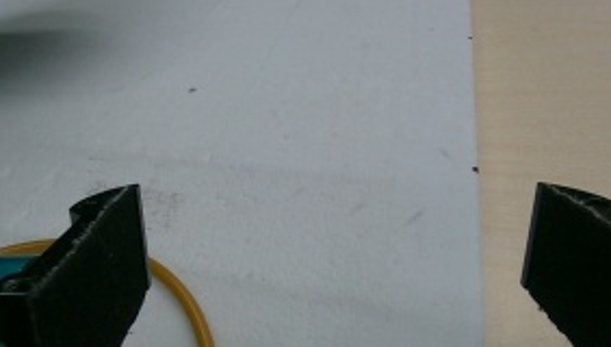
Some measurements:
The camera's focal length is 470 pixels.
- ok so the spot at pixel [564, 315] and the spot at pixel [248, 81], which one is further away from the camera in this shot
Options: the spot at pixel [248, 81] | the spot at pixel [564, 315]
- the spot at pixel [248, 81]
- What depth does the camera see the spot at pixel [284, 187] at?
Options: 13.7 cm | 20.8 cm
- 20.8 cm
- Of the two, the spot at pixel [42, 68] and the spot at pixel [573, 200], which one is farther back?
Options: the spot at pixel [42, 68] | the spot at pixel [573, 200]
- the spot at pixel [42, 68]
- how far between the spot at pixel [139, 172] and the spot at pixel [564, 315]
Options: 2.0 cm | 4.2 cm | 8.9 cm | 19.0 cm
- 19.0 cm
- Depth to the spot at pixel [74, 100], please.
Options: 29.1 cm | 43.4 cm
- 29.1 cm
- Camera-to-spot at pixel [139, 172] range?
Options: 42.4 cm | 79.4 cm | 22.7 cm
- 22.7 cm
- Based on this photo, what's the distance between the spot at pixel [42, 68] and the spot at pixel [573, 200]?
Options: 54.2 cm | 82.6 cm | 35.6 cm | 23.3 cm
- 35.6 cm
